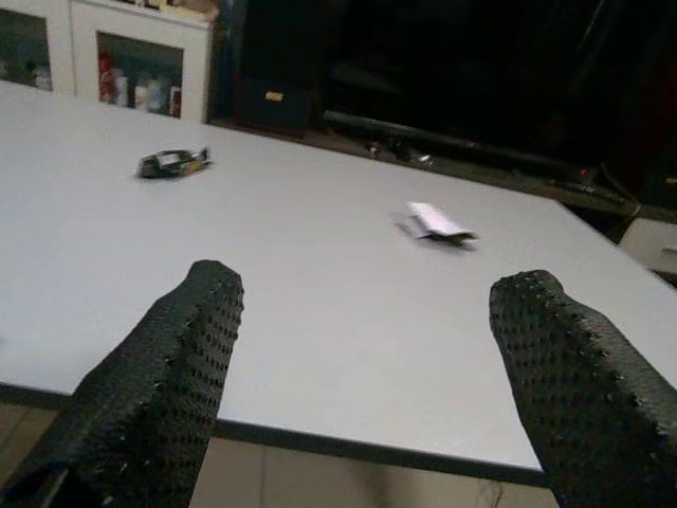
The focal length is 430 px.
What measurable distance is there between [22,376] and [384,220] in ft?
1.30

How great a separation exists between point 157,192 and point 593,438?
1.561 feet

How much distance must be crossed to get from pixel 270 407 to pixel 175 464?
17.8 centimetres

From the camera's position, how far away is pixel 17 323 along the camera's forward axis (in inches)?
9.93

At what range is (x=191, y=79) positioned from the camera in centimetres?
115.3

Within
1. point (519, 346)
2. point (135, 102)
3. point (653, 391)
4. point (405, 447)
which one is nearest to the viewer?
point (653, 391)

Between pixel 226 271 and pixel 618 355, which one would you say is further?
pixel 226 271

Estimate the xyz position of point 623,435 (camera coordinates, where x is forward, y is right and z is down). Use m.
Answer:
(0.060, 0.040, 0.026)

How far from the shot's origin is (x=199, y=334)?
0.07 m

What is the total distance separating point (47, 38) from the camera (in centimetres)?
109.1

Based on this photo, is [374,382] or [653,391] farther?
[374,382]

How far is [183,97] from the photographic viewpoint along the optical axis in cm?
117.3

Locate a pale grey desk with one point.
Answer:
(316,316)

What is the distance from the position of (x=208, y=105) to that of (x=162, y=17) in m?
0.24

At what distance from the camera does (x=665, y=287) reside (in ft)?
1.77

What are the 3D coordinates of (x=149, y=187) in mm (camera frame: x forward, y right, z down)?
(476, -208, -72)

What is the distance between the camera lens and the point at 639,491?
0.06 m

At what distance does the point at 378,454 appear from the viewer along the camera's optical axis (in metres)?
0.23
